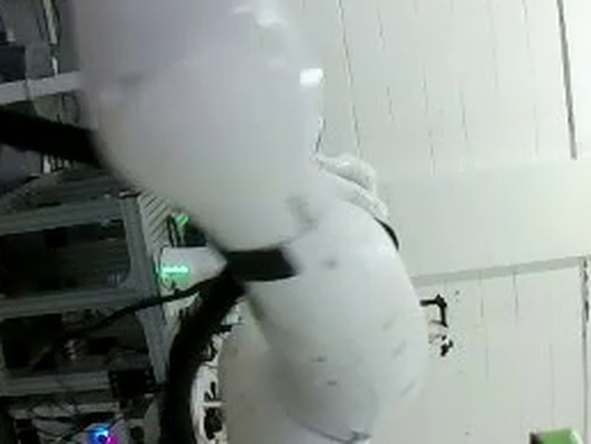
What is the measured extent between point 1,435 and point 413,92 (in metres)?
2.331

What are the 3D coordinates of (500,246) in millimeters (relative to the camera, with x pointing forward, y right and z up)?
(3898, 979, -112)

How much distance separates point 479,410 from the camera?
4063 millimetres

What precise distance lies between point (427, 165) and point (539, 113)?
22.99 inches

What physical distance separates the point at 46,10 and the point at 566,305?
2.786m

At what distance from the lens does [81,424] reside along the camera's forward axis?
2.773 m

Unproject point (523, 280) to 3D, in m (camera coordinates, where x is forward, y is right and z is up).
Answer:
(3.893, 1.095, -0.277)

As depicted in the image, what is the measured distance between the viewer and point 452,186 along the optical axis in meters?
3.864

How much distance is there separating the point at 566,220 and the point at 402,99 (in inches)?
38.42

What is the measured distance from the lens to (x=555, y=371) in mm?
3976

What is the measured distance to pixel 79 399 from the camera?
8.908 feet

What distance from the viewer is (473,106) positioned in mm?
3775

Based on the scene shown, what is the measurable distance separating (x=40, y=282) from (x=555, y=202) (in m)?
2.375

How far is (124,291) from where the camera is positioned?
8.102 ft

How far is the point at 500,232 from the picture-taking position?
12.742 ft

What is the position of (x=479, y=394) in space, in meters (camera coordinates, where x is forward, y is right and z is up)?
(4.047, 0.927, -0.863)

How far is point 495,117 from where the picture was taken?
3.773 metres
